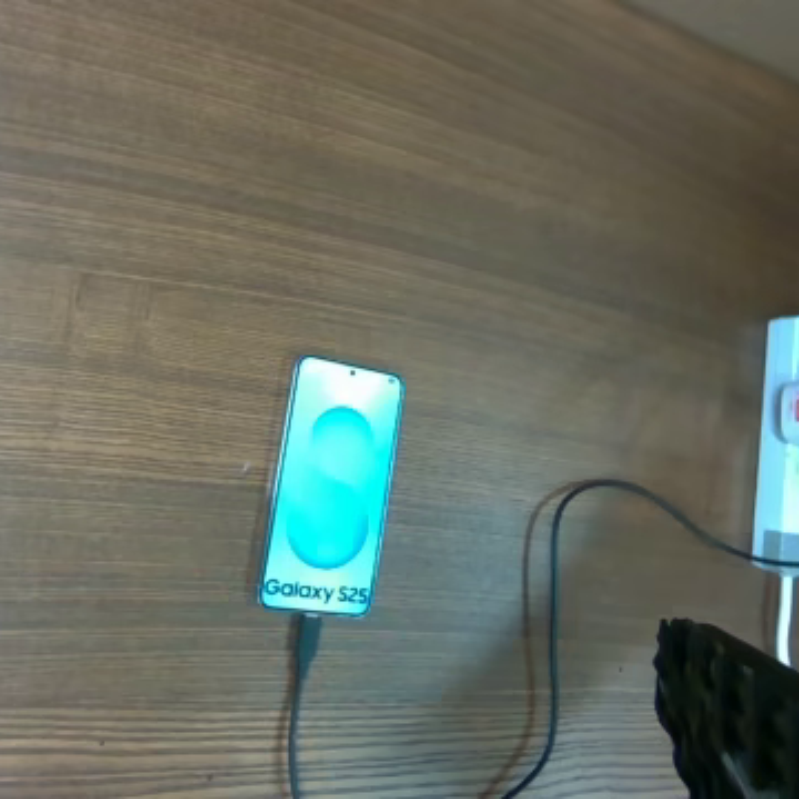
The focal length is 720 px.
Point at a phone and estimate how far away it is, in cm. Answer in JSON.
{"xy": [347, 398], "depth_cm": 42.5}
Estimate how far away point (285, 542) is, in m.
0.408
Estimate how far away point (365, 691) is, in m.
0.430
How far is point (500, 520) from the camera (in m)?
0.475
